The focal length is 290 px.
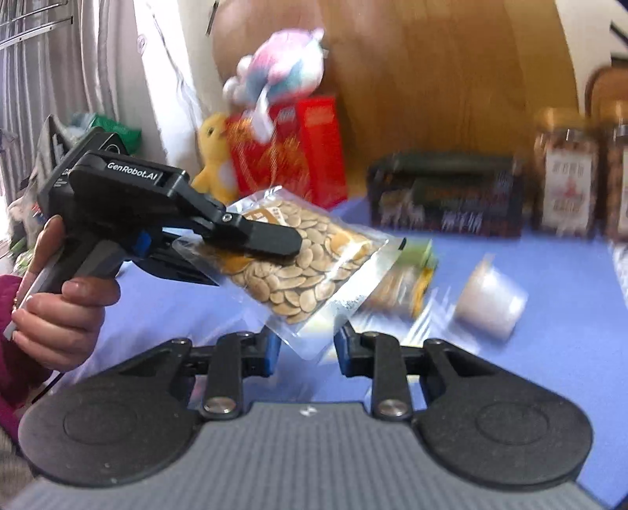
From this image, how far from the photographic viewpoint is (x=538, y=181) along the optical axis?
0.266 meters

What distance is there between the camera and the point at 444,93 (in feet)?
1.212

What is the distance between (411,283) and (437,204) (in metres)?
0.160

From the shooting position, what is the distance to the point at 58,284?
0.132 meters

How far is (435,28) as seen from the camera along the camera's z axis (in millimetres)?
315

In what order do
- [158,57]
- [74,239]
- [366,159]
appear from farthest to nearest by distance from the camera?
[158,57]
[366,159]
[74,239]

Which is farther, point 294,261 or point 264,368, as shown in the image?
point 294,261

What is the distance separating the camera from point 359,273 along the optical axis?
0.152 m

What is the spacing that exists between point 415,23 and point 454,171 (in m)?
0.265

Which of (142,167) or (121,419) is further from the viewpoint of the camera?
(142,167)

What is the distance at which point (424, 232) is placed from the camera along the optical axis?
342mm

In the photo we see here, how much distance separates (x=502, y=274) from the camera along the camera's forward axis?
0.220 metres

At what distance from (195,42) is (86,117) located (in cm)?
39.1

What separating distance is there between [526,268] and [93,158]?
341 millimetres

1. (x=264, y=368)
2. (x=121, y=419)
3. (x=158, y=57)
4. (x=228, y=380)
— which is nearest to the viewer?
(x=121, y=419)

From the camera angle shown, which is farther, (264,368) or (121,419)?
(264,368)

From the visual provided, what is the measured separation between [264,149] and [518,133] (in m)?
0.425

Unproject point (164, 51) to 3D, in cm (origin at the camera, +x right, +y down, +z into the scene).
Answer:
(-41.4, -59.3, 63.8)

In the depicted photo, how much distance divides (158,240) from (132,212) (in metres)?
0.039

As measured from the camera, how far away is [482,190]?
0.286 m

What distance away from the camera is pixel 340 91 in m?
0.483

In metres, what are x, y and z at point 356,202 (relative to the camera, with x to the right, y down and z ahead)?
(0.089, -0.086, 0.495)

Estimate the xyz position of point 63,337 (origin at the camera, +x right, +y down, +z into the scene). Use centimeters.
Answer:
(-14.2, 5.0, 12.3)
